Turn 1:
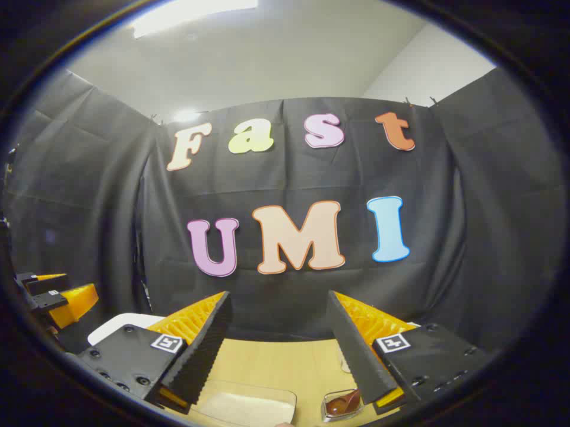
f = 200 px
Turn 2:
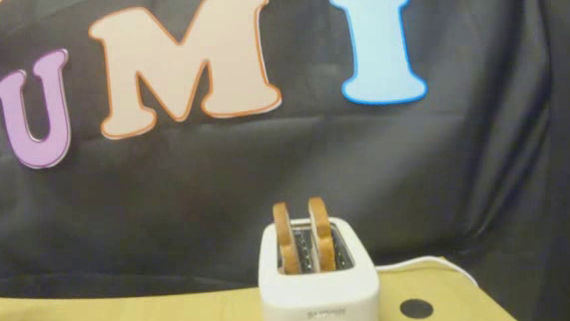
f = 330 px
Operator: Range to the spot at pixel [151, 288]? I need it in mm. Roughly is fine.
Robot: 635 millimeters
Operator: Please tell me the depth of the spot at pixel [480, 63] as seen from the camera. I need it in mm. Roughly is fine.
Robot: 582 millimeters
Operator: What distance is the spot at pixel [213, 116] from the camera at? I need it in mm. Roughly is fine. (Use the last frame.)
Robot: 608 millimeters
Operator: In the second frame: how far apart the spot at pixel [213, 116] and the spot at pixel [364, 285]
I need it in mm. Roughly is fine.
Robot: 459 millimeters
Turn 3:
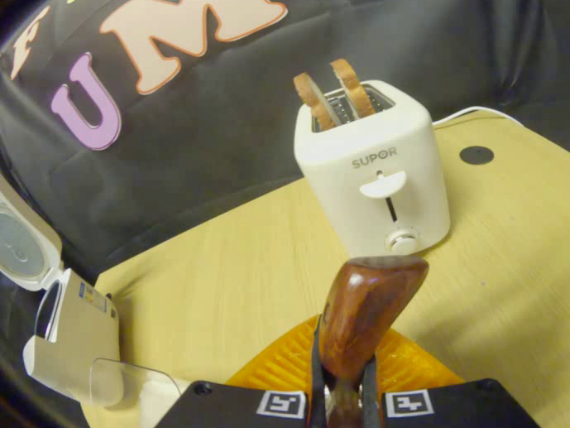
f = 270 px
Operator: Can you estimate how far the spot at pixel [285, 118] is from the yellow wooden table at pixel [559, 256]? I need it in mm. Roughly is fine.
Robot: 545 millimeters
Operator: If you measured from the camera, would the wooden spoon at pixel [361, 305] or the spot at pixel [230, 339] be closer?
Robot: The wooden spoon at pixel [361, 305]
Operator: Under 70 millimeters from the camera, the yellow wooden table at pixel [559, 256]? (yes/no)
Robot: No
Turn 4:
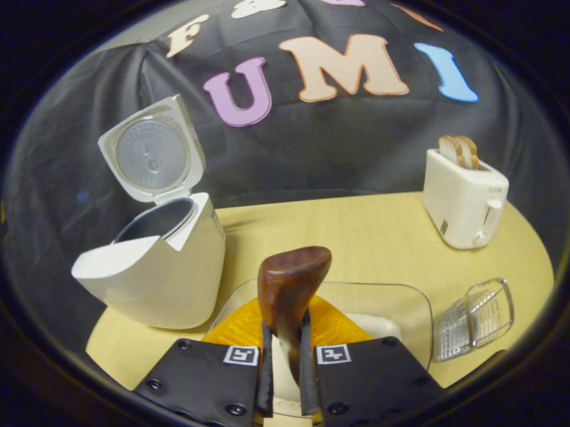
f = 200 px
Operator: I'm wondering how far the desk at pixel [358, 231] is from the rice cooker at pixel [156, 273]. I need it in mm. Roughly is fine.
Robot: 389 millimeters
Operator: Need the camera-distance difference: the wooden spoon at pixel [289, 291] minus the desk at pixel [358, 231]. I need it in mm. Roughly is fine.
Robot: -327 millimeters
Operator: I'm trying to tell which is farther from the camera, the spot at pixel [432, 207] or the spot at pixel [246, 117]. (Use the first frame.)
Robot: The spot at pixel [246, 117]
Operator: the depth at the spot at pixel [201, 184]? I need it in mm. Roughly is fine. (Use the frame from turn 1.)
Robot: 880 millimeters
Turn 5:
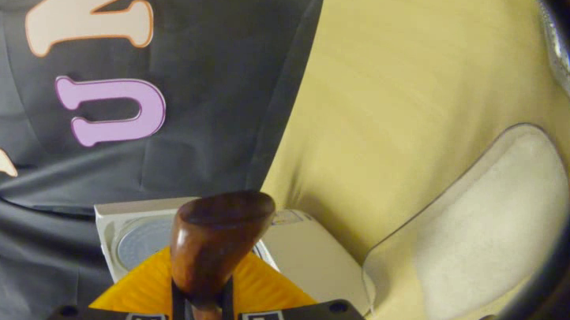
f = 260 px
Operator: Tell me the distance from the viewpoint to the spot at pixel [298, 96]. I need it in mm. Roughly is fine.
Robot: 561 millimeters
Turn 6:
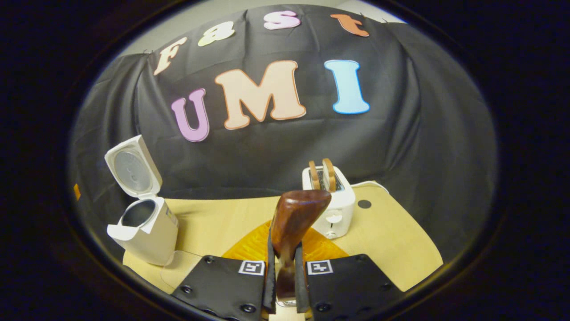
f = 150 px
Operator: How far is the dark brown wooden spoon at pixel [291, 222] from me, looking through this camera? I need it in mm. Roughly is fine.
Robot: 77 millimeters
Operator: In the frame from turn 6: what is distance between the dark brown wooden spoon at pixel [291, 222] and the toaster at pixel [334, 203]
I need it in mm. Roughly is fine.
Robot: 255 millimeters
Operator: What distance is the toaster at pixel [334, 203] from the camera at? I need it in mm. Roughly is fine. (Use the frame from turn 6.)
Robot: 299 millimeters
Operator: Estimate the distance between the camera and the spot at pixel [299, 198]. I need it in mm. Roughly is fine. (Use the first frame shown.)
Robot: 837 millimeters
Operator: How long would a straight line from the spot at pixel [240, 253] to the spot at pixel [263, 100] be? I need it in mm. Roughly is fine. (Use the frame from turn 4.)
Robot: 555 millimeters
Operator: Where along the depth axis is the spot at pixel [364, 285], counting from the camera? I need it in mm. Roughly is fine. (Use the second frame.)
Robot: 273 millimeters
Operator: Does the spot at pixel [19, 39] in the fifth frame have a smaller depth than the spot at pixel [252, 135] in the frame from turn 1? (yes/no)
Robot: Yes
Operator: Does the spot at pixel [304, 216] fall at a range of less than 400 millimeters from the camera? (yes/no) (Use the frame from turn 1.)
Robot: No
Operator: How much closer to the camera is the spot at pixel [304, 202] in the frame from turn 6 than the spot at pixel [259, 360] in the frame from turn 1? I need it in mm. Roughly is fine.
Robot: 391 millimeters
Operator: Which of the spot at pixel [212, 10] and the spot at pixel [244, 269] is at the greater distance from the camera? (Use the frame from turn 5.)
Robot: The spot at pixel [212, 10]
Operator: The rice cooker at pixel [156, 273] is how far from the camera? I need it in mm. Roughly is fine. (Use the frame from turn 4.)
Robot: 172 millimeters
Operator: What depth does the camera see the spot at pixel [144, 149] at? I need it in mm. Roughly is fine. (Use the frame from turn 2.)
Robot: 606 millimeters
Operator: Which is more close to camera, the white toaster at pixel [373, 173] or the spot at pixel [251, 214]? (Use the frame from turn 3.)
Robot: The white toaster at pixel [373, 173]
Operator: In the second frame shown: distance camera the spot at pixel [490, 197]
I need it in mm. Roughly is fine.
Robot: 593 millimeters
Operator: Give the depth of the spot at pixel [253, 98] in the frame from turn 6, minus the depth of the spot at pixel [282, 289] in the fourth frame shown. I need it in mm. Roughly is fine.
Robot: 481 millimeters
